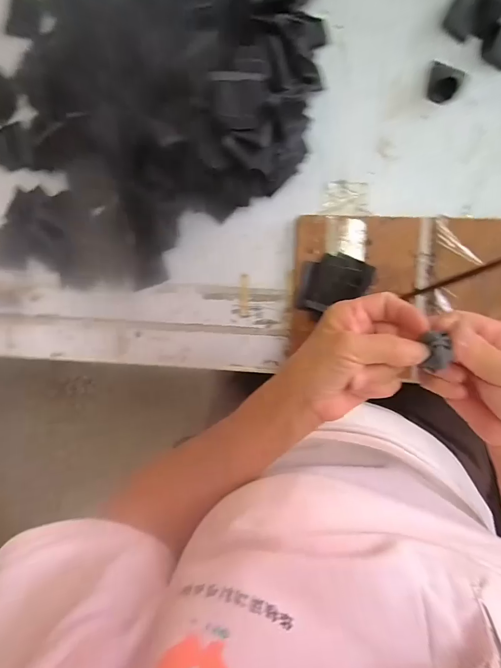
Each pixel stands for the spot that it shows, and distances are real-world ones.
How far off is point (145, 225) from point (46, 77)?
207mm

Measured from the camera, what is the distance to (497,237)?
382mm

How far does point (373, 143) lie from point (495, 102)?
13.6cm

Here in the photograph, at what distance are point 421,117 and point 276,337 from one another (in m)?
0.29

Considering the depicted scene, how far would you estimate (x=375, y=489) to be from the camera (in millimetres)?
266

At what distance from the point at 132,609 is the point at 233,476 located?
114mm

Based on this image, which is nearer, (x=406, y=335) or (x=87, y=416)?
(x=406, y=335)

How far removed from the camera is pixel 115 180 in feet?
1.33

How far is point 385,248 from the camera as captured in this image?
390mm

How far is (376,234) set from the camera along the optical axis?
1.274 feet

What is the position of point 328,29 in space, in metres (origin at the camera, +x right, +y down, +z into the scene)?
(0.089, -0.346, 0.400)

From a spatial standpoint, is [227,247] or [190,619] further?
[227,247]

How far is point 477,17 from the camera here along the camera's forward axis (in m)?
0.38

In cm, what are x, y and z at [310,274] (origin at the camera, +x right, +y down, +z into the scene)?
(6.5, -6.5, 38.5)

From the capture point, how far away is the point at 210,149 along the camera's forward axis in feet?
1.15

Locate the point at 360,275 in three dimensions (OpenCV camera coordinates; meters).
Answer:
(0.118, -0.063, 0.379)

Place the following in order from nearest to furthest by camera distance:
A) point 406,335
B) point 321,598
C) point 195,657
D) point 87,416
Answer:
point 195,657, point 321,598, point 406,335, point 87,416

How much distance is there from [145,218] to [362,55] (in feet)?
1.00

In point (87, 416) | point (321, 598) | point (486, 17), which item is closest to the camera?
point (321, 598)

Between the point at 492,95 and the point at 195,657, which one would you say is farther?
the point at 492,95

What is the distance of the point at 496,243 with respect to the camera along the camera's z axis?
38.4cm

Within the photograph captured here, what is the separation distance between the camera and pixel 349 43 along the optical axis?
39.7 centimetres

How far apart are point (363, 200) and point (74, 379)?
120.5cm
